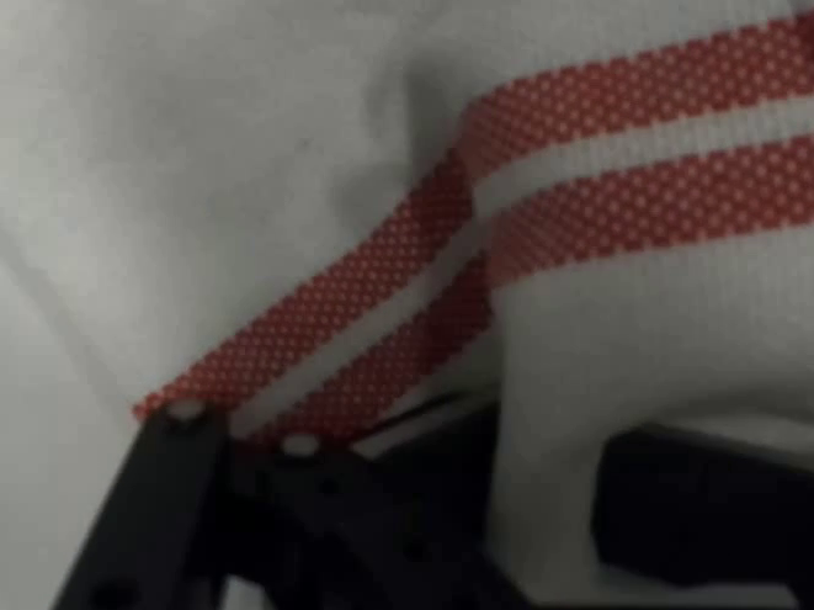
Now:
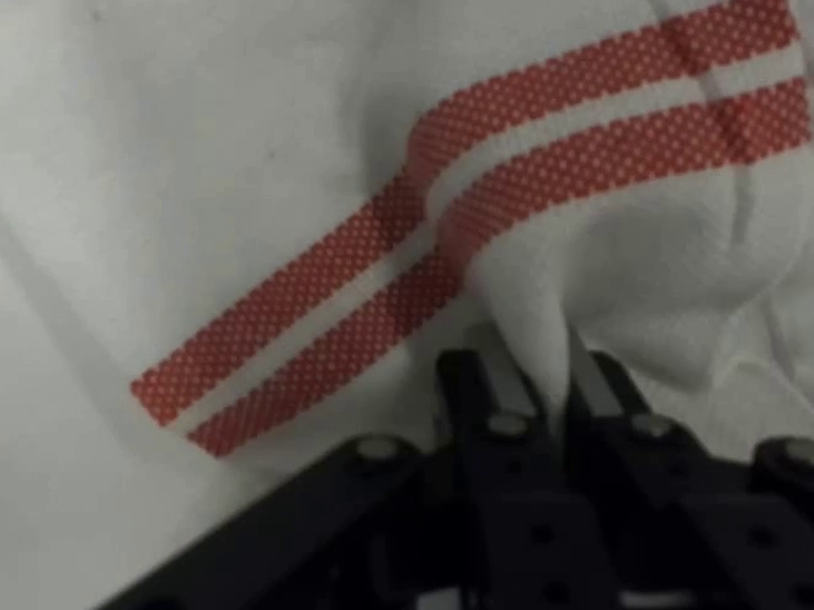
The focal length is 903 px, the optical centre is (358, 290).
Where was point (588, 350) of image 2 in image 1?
moved
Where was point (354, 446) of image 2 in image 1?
on the gripper
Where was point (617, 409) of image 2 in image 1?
on the gripper
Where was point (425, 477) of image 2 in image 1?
on the gripper
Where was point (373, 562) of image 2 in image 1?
on the gripper
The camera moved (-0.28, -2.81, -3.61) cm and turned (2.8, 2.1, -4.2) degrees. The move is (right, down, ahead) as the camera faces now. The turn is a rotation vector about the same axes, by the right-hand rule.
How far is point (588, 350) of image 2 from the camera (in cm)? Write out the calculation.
Same point in image 1: it moved, so can't triangulate
Depth ≈ 16.2 cm
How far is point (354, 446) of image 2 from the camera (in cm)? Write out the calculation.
Same point in image 1: it moves with the camera, so can't triangulate
Depth ≈ 12.1 cm
